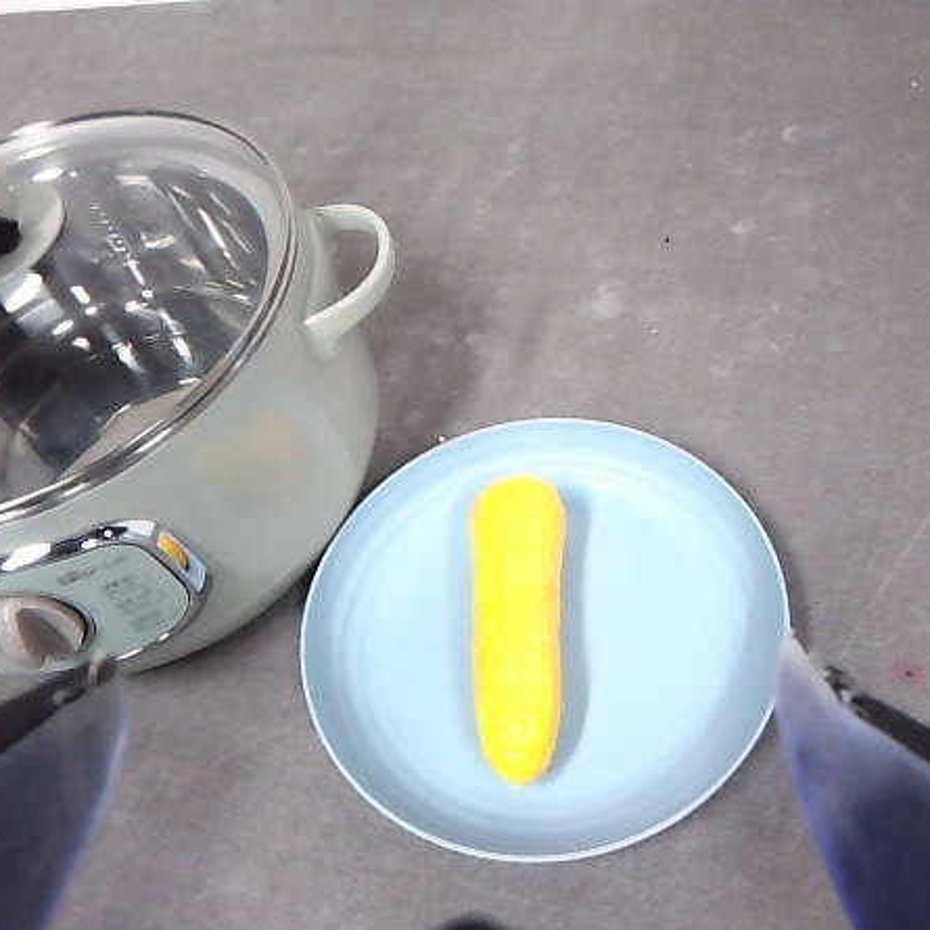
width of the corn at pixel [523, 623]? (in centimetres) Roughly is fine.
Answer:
Measured across, the corn at pixel [523, 623] comes to 4 cm.
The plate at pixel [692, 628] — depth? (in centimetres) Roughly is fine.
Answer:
Seen from the camera, the plate at pixel [692, 628] lies at a depth of 39 cm.
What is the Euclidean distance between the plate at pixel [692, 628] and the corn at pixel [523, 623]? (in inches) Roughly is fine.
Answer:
The segment joining the plate at pixel [692, 628] and the corn at pixel [523, 623] has a length of 3 in.
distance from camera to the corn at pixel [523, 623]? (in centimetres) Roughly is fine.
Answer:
The corn at pixel [523, 623] has a depth from the camera of 37 cm.
